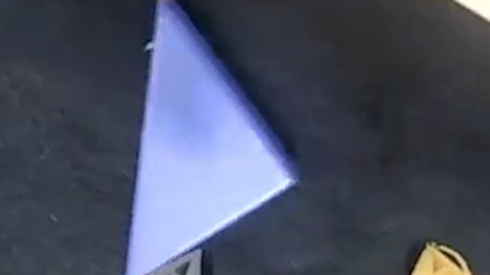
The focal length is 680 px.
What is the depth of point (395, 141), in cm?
15.0
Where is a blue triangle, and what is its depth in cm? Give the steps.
Location: (212, 162)
Edges: (140, 139), (286, 156)
Size in the image = sqrt((286 - 140)**2 + (156 - 139)**2) = 147 px
True size ~ 3.1 cm
Depth = focal length * true size / size in the image = 680 * 3.1 / 147 = 14.3 cm
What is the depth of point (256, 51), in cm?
14.4
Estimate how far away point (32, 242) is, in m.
0.164
